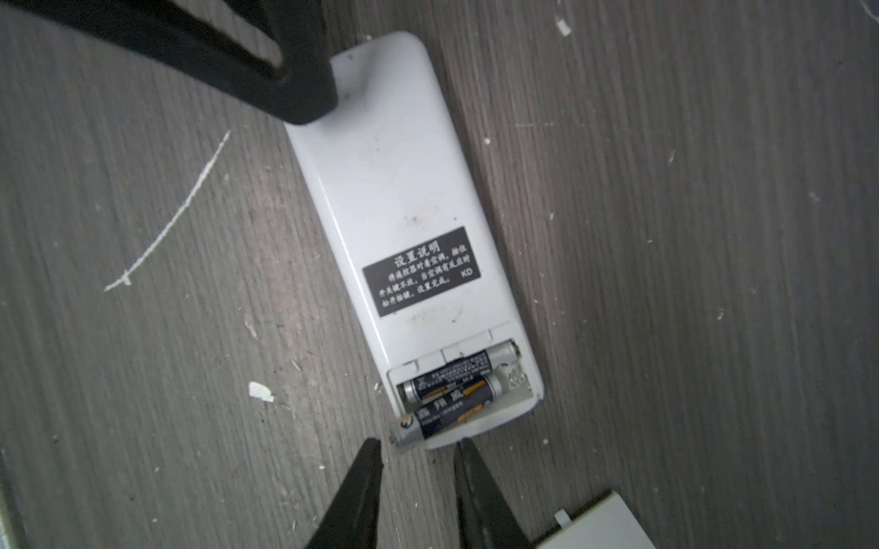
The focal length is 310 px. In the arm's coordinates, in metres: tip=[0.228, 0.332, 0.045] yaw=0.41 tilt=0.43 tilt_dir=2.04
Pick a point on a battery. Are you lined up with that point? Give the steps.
Battery: pixel (437, 382)
Going straight down, the gripper lands at: (418, 432)
Offset right in the picture ≈ 0.006 m
Offset up in the picture ≈ 0.015 m
Picture right, in the arm's axes = (cos(yaw), sin(yaw)) = (cos(0.41), sin(0.41)) = (0.917, 0.399)
Picture up, in the arm's axes = (-sin(yaw), cos(yaw)) = (-0.399, 0.917)
Move = offset right × picture right + offset up × picture up = 0.006 × (0.917, 0.399) + 0.015 × (-0.399, 0.917) = (0.000, 0.016) m
New position = tip + move = (0.228, 0.332) + (0.000, 0.016) = (0.228, 0.348) m
Distance to move = √(0.000² + 0.016²) = 0.016 m
Lined up (within 0.02 m)? 0.016 < 0.02, so yes
